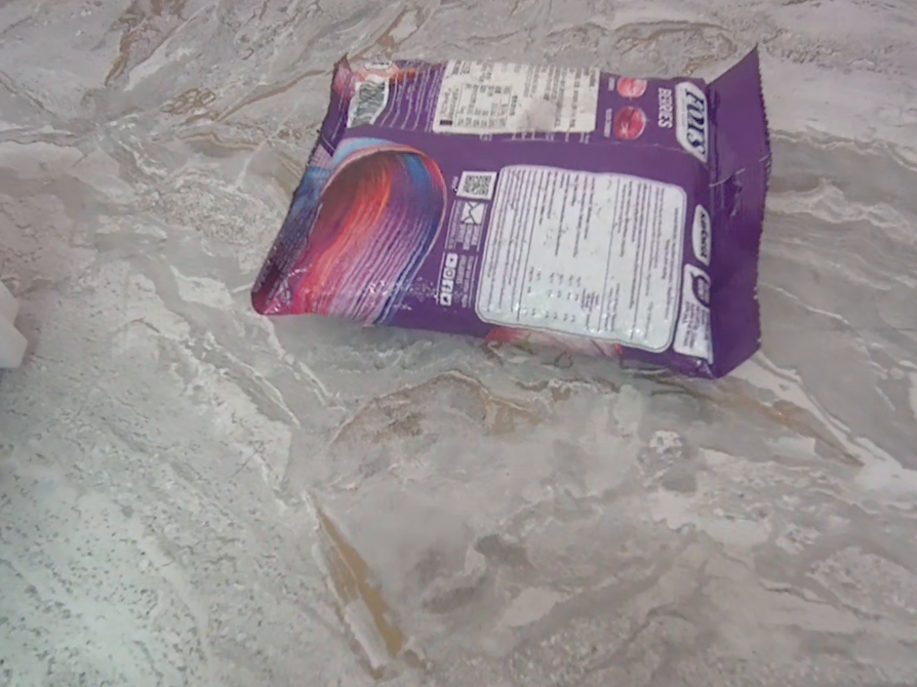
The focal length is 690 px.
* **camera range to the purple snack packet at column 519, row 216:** 22.5 centimeters
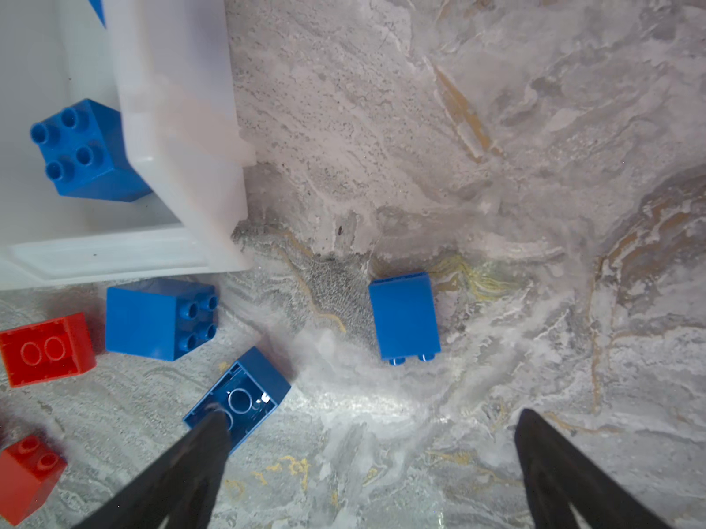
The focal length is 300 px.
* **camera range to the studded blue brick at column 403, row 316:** 15.3 centimeters
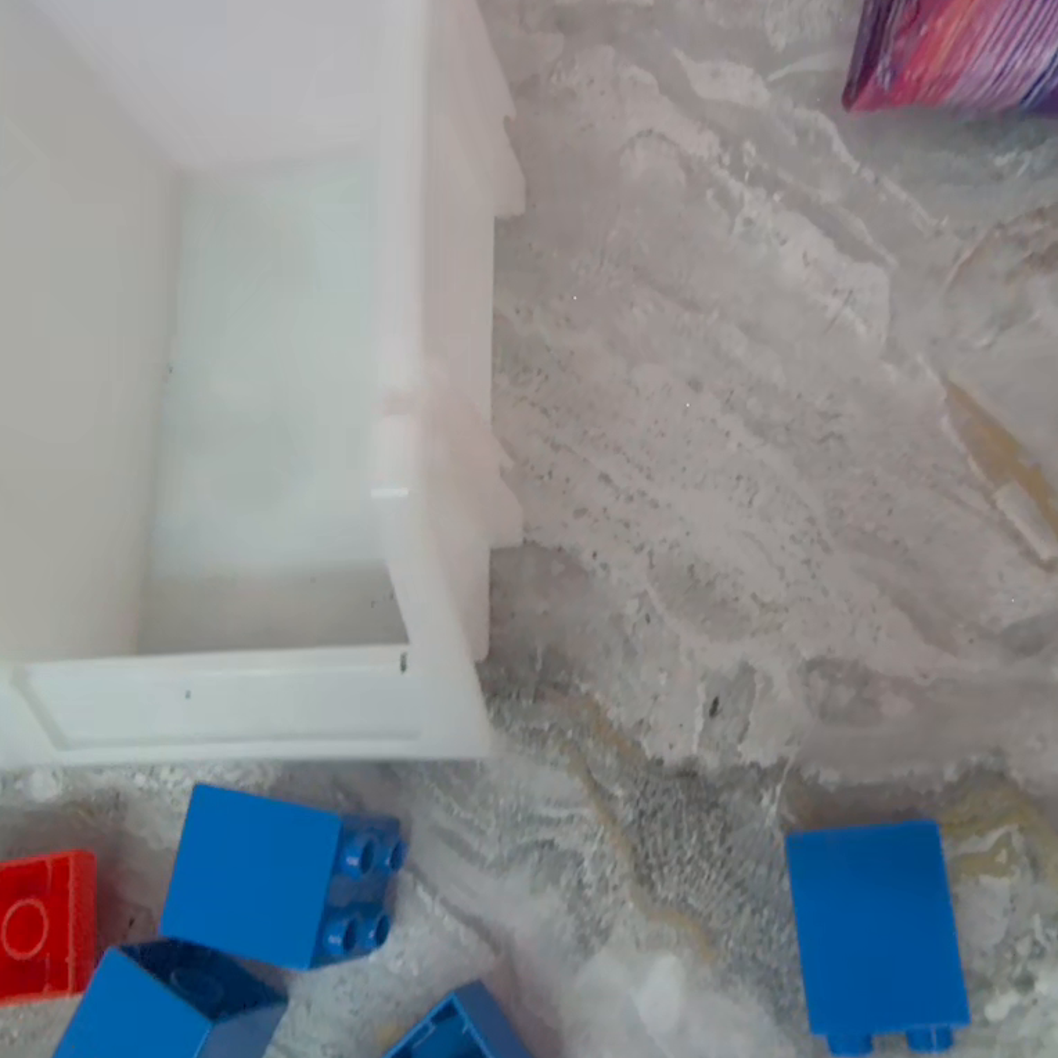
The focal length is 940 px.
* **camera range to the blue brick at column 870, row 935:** 19.1 centimeters
